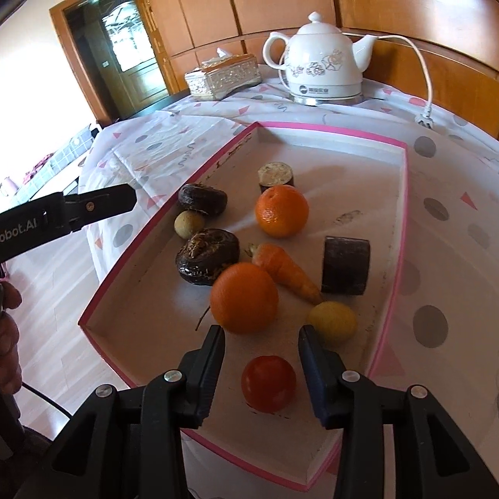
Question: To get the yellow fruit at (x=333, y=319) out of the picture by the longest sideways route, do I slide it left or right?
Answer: Left.

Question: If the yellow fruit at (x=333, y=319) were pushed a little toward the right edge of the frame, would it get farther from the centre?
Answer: Yes.

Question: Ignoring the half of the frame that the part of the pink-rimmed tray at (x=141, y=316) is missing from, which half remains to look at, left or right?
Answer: Left.

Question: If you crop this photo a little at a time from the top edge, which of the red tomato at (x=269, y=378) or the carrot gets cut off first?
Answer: The carrot.

